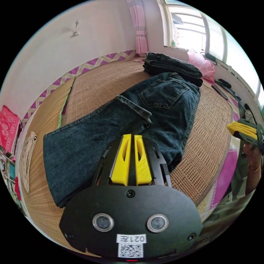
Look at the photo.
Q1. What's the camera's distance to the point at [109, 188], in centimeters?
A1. 5.1 cm

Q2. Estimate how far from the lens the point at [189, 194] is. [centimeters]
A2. 13.5 cm

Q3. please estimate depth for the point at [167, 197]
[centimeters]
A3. 4.3 cm

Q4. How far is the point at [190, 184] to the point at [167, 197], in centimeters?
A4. 19.0 cm

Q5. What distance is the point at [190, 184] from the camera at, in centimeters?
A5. 14.6 cm

